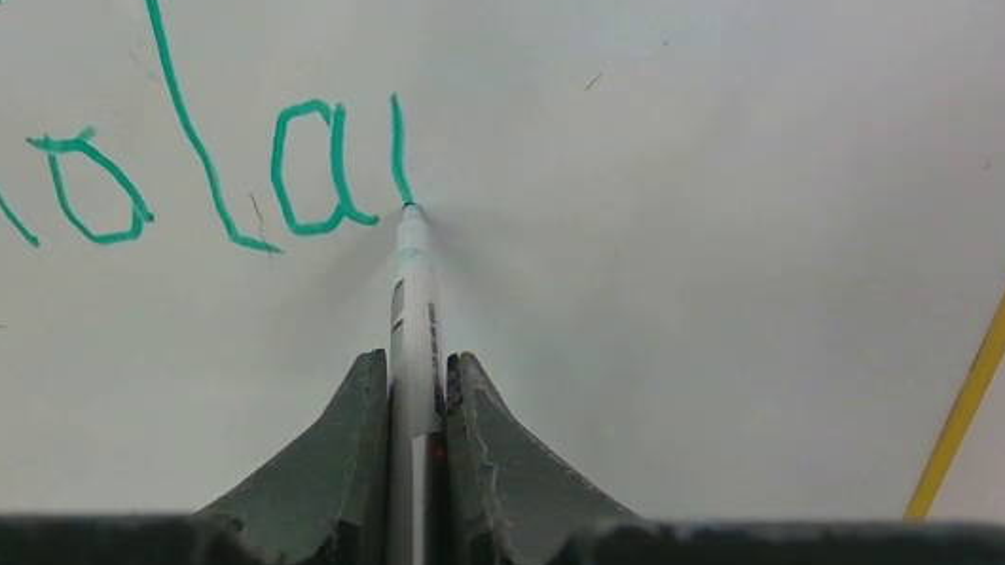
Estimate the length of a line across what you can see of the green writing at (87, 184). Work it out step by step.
True size ≈ 3.0 cm
Opposite edges: (56, 139), (127, 240)
Size in the image = √((127 - 56)² + (240 - 139)²) = 123 px
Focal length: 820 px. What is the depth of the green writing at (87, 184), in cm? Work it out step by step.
Depth = focal length × true size / size in the image = 820 × 3.0 / 123 = 20.0 cm
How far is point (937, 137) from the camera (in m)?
0.179
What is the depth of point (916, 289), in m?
0.205
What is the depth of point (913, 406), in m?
0.231
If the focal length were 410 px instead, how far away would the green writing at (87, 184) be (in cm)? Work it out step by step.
Depth = focal length × true size / size in the image = 410 × 3.0 / 123 = 10.0 cm
